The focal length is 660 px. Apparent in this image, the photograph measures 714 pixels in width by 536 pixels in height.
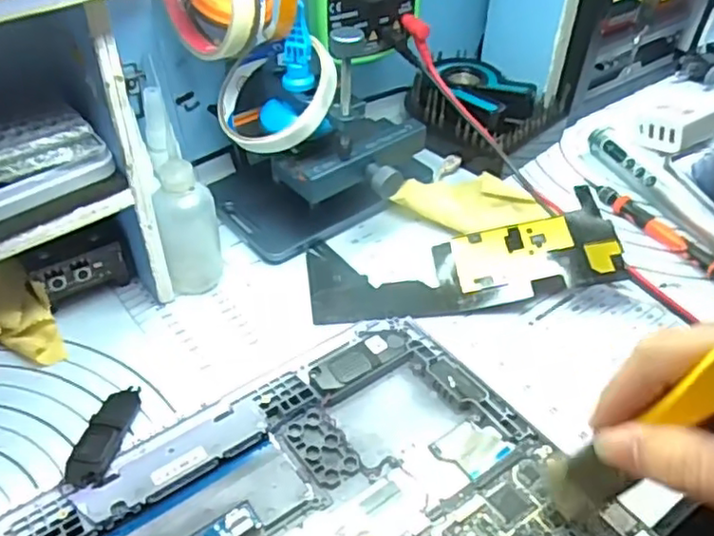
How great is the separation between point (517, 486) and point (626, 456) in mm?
94

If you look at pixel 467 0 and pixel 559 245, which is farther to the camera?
pixel 467 0

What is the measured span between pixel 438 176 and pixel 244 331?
0.208 metres

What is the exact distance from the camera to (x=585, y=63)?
550 mm

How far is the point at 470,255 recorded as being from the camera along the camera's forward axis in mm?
438

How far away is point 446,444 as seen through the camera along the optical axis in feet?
1.148

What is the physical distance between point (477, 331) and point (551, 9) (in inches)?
10.94

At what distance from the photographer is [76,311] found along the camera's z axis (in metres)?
0.411

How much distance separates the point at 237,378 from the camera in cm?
38.1

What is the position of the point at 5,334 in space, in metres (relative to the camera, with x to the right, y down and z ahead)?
(-0.210, 0.039, 0.384)

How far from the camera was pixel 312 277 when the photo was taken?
1.439ft

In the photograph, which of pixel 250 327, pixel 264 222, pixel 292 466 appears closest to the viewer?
pixel 292 466

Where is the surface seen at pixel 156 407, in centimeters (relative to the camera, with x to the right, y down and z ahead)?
(-11.2, 7.8, 36.5)

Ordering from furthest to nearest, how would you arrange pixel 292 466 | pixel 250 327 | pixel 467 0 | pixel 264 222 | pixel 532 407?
pixel 467 0 > pixel 264 222 > pixel 250 327 > pixel 532 407 > pixel 292 466

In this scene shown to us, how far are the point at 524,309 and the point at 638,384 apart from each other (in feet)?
0.606

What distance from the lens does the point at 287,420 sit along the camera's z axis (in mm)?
356

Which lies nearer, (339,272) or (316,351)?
(316,351)

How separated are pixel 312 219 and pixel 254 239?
0.048 meters

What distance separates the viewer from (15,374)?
14.90 inches

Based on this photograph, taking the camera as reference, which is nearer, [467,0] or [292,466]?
[292,466]

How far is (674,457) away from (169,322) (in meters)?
0.291

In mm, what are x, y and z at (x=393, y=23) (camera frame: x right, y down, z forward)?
(26, -177, 479)

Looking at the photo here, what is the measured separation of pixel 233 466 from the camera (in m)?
0.335
